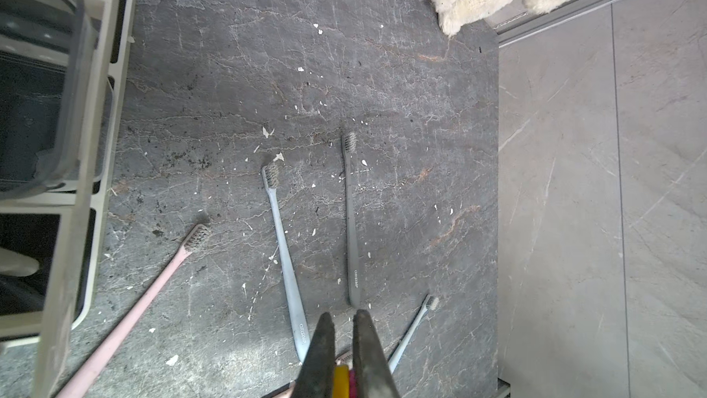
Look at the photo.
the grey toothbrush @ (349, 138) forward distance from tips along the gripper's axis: 219 millimetres
